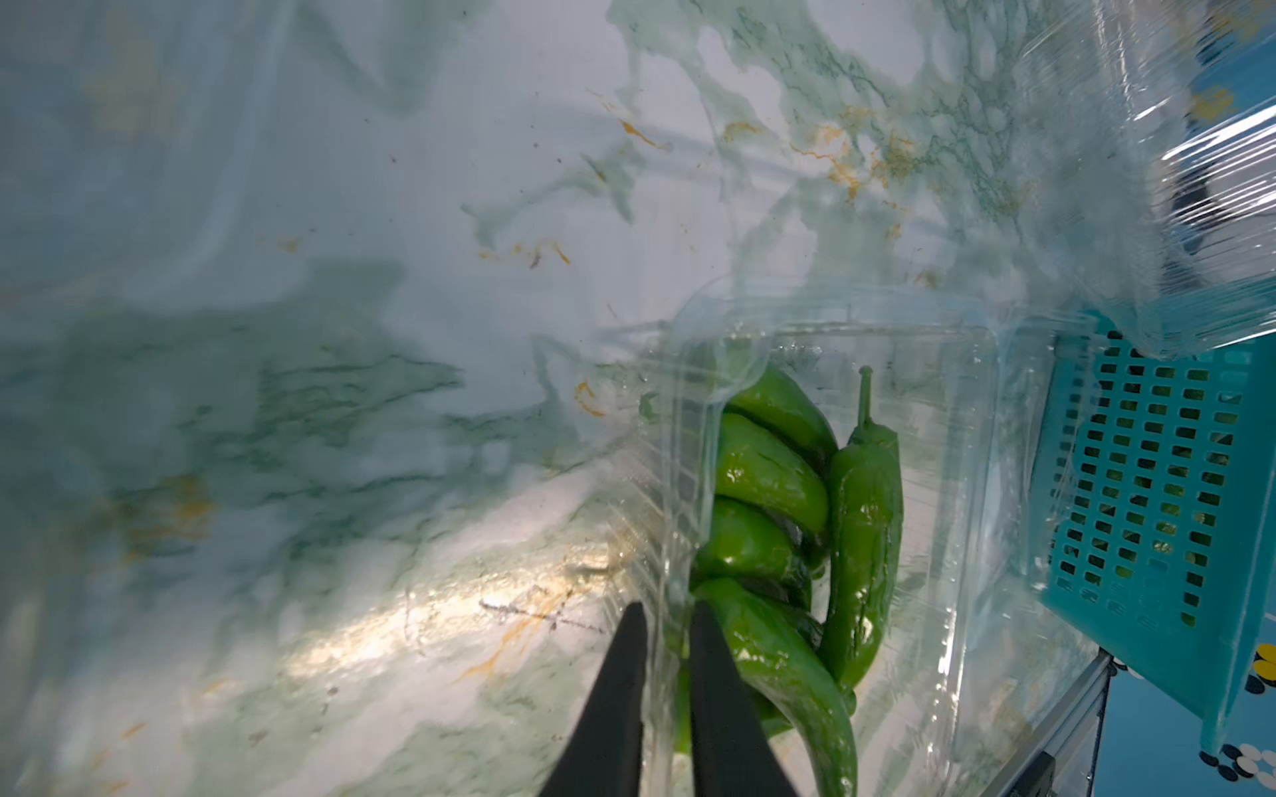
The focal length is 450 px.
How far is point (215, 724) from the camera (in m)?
0.095
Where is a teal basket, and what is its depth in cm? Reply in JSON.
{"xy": [1154, 455], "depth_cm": 27.3}
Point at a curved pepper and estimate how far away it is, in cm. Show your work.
Location: (866, 485)
Edge pixels: (830, 528), (901, 532)
Size in pixels = sqrt((901 - 830)^2 + (532 - 528)^2) = 71 px
Actual size: about 2.3 cm
Distance from the camera = focal length * actual size / size in pixels = 450 * 2.3 / 71 = 14.6 cm
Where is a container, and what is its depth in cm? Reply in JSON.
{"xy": [135, 84], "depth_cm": 7.8}
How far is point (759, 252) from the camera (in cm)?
16.2
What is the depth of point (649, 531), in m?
0.150
